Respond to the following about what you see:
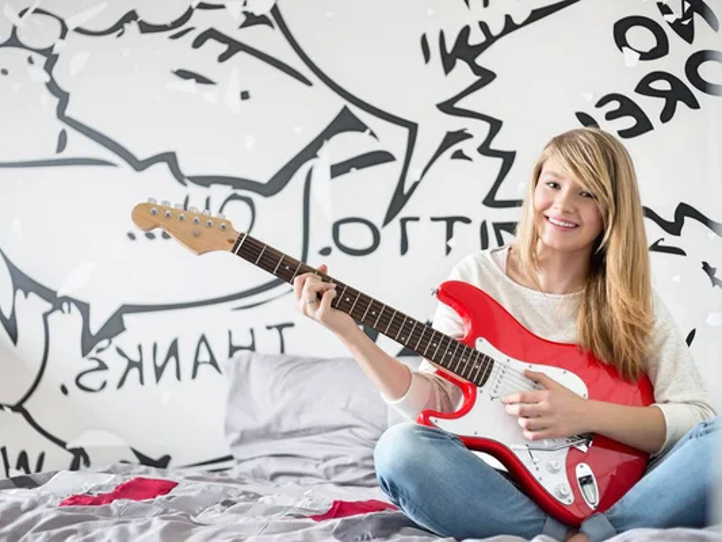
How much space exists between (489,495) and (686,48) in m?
1.43

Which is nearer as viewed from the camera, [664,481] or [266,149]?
[664,481]

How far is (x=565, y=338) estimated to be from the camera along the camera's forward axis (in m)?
1.59

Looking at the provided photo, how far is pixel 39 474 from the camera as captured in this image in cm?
197

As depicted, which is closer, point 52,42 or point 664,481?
point 664,481

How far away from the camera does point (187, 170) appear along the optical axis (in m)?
2.47

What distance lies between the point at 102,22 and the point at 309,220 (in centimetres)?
88

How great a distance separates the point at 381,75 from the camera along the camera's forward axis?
2.37m

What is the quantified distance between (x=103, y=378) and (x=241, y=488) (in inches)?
32.5

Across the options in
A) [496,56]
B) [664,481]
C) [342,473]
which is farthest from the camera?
[496,56]

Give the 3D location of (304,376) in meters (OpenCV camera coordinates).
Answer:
(-0.15, 0.27, 2.18)

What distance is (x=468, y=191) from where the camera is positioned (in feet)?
7.58

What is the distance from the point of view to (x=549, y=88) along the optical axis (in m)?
2.27

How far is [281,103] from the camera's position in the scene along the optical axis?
2422 millimetres

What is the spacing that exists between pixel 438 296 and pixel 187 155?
120 cm

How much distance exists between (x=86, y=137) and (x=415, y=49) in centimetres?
101

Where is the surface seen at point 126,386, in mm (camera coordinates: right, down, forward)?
(-686, 339, 2488)

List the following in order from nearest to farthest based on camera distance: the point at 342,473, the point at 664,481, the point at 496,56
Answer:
the point at 664,481 < the point at 342,473 < the point at 496,56

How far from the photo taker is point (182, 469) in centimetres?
237

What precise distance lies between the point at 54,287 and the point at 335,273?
857mm

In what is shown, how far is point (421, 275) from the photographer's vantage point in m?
2.32

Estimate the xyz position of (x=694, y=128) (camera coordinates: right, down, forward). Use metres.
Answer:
(0.86, -0.37, 2.20)
